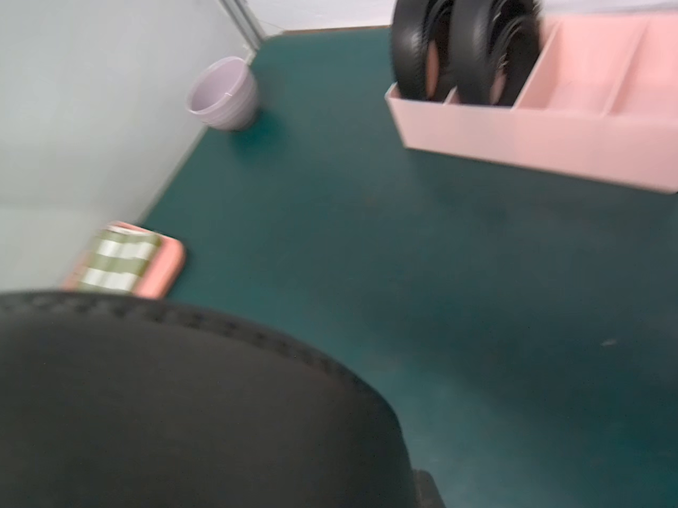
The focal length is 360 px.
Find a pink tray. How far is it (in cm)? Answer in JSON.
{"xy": [592, 100], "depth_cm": 38.5}
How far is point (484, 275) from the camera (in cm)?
34.8
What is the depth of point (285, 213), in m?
0.49
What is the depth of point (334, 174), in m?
0.49
